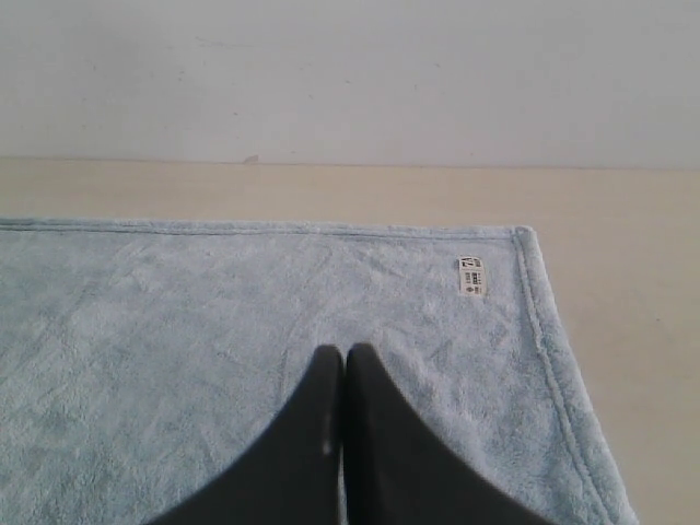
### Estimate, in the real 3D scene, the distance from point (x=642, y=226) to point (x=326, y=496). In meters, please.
0.549

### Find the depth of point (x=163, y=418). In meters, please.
0.347

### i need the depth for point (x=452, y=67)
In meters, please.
0.603

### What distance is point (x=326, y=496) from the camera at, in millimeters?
64

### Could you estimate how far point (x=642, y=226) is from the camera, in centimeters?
52.9

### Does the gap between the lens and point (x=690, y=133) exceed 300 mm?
Yes.

